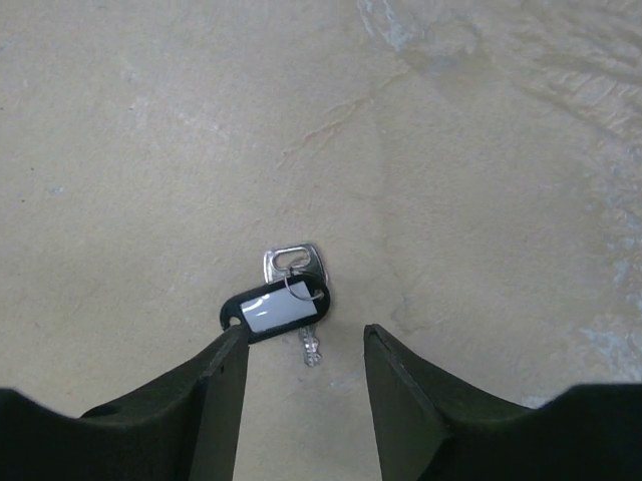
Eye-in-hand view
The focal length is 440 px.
the point at [538, 255] depth from viewpoint: 171 mm.
range the point at [589, 189] to the point at [538, 255]: 31 mm.
estimated depth of the point at [59, 168]: 182 mm.
